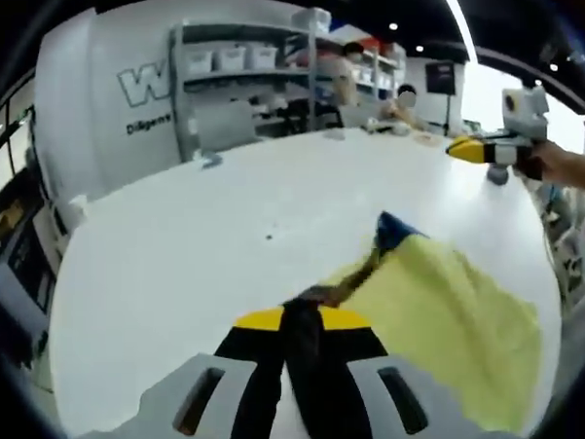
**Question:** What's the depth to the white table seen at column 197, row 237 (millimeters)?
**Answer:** ~346 millimeters

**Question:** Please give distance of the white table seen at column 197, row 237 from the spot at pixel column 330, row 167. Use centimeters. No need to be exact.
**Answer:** ~42 centimeters

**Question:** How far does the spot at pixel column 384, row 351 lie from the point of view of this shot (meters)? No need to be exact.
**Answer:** ~0.06 meters

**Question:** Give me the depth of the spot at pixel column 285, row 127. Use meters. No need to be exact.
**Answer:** ~2.21 meters

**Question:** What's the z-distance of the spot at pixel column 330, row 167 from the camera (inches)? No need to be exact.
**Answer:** ~24 inches

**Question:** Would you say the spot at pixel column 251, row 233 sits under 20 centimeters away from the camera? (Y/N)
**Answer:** N

